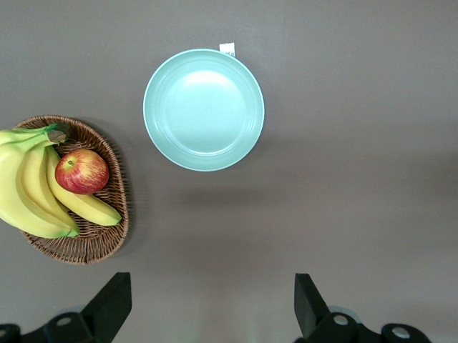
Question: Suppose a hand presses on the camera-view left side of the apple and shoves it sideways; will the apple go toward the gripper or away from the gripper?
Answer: toward the gripper

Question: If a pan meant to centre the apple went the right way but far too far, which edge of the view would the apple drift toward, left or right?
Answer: right

